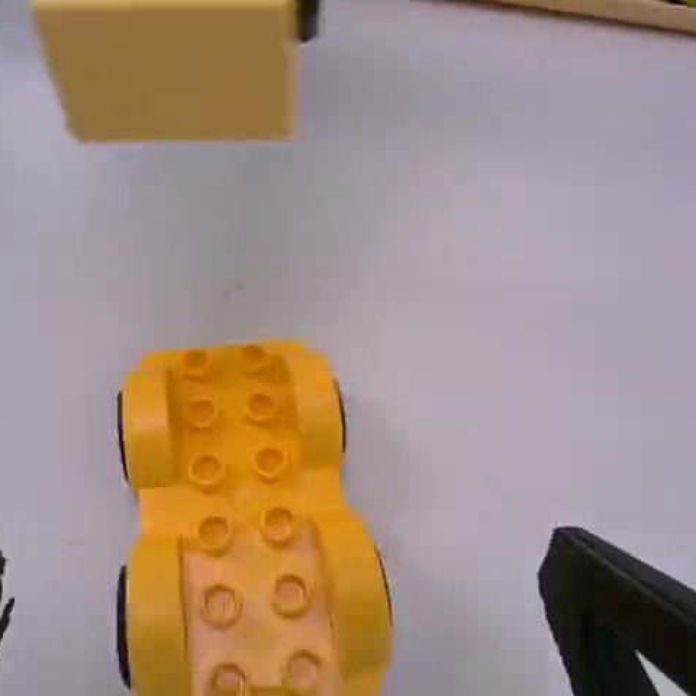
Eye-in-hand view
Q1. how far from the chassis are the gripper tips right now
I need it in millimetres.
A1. Around 47 millimeters.

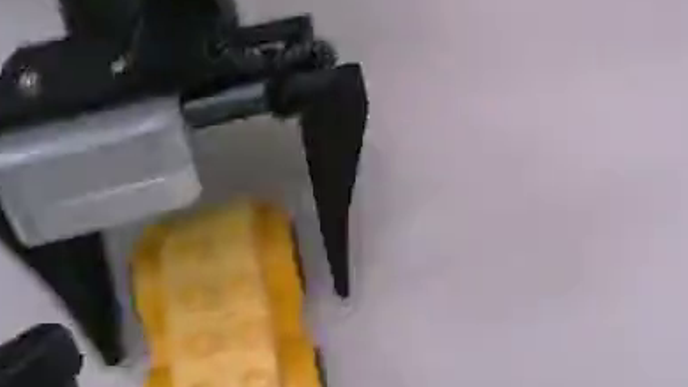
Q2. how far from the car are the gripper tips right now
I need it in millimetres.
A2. Around 141 millimeters.

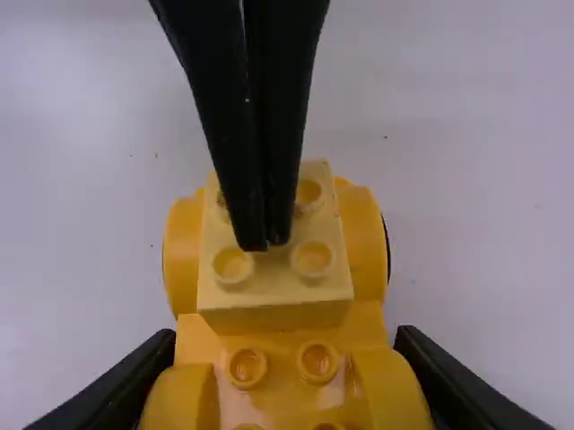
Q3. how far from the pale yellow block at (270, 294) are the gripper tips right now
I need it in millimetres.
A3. Around 29 millimeters.

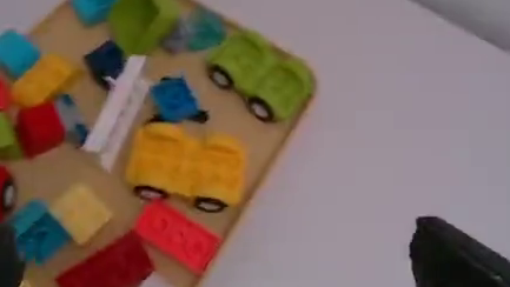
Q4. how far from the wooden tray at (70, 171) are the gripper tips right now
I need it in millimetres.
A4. Around 324 millimeters.

